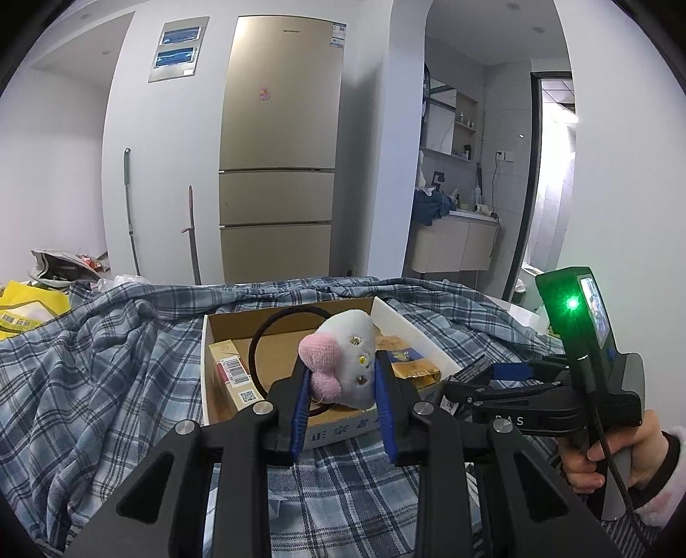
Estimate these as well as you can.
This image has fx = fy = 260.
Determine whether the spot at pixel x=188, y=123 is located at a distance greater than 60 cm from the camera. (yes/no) yes
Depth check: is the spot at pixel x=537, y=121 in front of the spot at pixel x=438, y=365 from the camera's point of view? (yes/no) no
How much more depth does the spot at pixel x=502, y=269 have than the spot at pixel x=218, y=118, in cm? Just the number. 67
